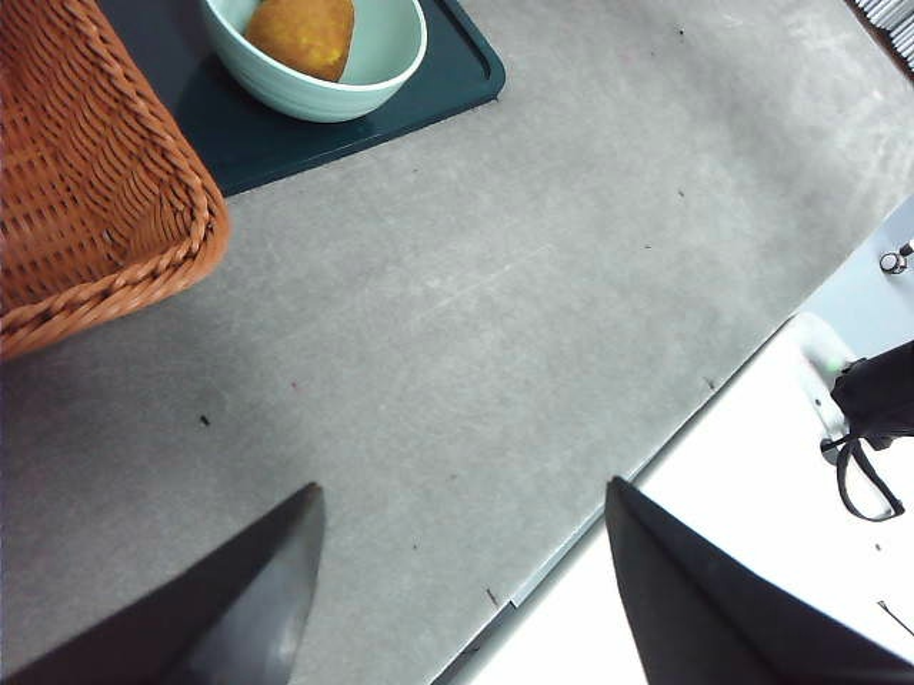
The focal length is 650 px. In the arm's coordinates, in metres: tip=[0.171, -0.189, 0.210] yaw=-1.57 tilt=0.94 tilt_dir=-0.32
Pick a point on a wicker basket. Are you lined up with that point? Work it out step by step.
Wicker basket: pixel (116, 217)
Where the gripper would land if lowered straight down: (294, 617)
Gap right in the picture ≈ -0.104 m
Gap up in the picture ≈ 0.155 m
Picture right, in the arm's axes = (cos(yaw), sin(yaw)) = (cos(-1.57), sin(-1.57)) = (0.001, -1.000)
Picture up, in the arm's axes = (-sin(yaw), cos(yaw)) = (1.000, 0.001)
Move = gap right × picture right + gap up × picture up = -0.104 × (0.001, -1.000) + 0.155 × (1.000, 0.001) = (0.155, 0.104) m
Goal = tip + move = (0.171, -0.189) + (0.155, 0.104) = (0.326, -0.085) m
Distance to move = √(0.155² + 0.104²) = 0.187 m
Lined up (within 0.02 m)? 0.187 ≥ 0.02, so no
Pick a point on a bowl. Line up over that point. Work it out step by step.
Bowl: pixel (389, 34)
Where the gripper would land if lowered straight down: (294, 617)
Gap right in the picture ≈ 0.005 m
Gap up in the picture ≈ 0.313 m
Picture right, in the arm's axes = (cos(yaw), sin(yaw)) = (cos(-1.57), sin(-1.57)) = (0.001, -1.000)
Picture up, in the arm's axes = (-sin(yaw), cos(yaw)) = (1.000, 0.001)
Move = gap right × picture right + gap up × picture up = 0.005 × (0.001, -1.000) + 0.313 × (1.000, 0.001) = (0.313, -0.005) m
Goal = tip + move = (0.171, -0.189) + (0.313, -0.005) = (0.484, -0.194) m
Distance to move = √(0.313² + (-0.005)²) = 0.313 m
Lined up before the move (within 0.02 m)? 0.313 ≥ 0.02, so no
